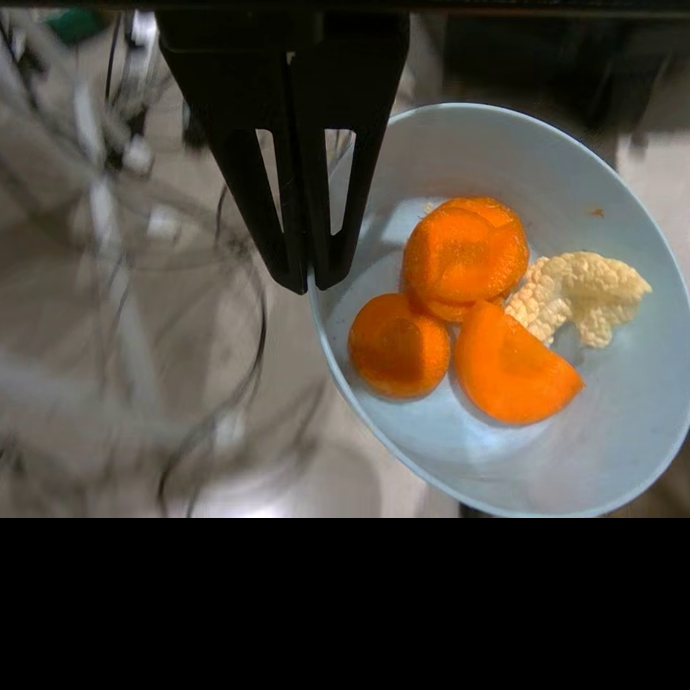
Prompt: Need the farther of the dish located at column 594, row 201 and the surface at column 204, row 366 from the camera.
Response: surface at column 204, row 366

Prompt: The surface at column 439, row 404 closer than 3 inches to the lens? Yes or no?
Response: No

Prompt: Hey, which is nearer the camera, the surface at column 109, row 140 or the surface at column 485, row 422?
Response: surface at column 485, row 422

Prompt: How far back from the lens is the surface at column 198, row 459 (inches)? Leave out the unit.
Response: 22.9

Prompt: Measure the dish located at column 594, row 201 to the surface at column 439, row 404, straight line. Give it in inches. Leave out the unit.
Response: 3.2

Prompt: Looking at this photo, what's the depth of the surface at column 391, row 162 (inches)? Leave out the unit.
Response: 6.0

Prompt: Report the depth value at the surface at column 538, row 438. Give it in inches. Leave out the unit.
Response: 5.3

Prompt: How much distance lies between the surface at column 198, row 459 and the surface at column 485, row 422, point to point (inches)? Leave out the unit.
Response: 21.1

